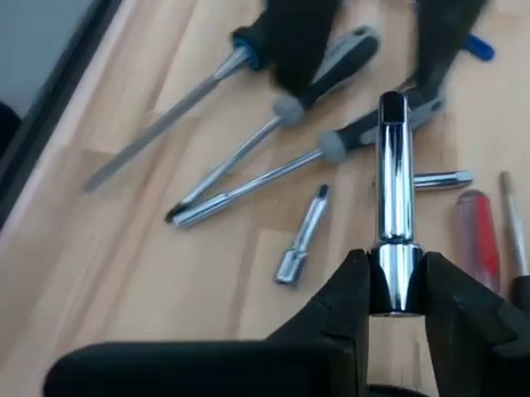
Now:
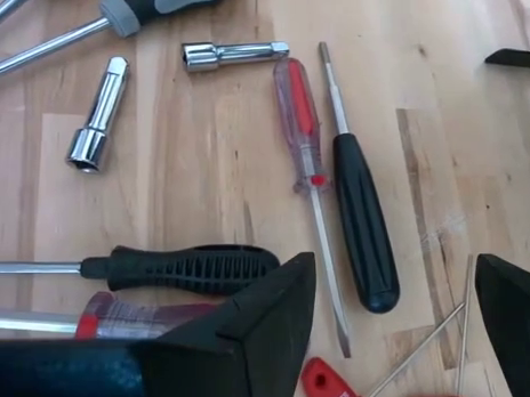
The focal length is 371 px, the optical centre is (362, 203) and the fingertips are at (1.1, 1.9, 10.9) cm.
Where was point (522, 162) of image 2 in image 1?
out of view
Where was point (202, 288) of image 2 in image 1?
out of view
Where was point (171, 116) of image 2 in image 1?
[359, 240]
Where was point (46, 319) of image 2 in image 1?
out of view
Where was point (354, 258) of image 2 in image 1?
out of view
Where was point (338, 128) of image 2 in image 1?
[519, 269]
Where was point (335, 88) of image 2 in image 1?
[517, 223]
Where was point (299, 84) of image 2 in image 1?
[482, 218]
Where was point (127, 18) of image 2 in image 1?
[337, 149]
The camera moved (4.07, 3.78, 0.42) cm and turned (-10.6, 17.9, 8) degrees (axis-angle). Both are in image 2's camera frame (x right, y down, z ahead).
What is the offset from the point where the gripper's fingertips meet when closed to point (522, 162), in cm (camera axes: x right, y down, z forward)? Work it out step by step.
Match in image 1: out of view, so can't triangulate
Depth by eye ≈ 33.3 cm
Right of the camera = (x - centre x) × depth / focal length = (522 - 362) × 33.3 / 371 = 14.4 cm
Down from the camera = (y - centre y) × depth / focal length = (162 - 203) × 33.3 / 371 = -3.7 cm
From the fingertips = (right, down, depth) - fingertips = (14.4, -3.7, 33.3) - (1.1, 1.9, 10.9) = (13.3, -5.6, 22.4) cm
Would the fingertips close on that exact spot? no
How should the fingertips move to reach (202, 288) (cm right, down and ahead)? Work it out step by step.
Match in image 1: out of view, so can't triangulate
Depth by eye ≈ 18.7 cm
Right of the camera = (x - centre x) × depth / focal length = (202 - 362) × 18.7 / 371 = -8.1 cm
Down from the camera = (y - centre y) × depth / focal length = (288 - 203) × 18.7 / 371 = 4.3 cm
From the fingertips = (right, down, depth) - fingertips = (-8.1, 4.3, 18.7) - (1.1, 1.9, 10.9) = (-9.2, 2.4, 7.8) cm
Would the fingertips close on that exact spot? no
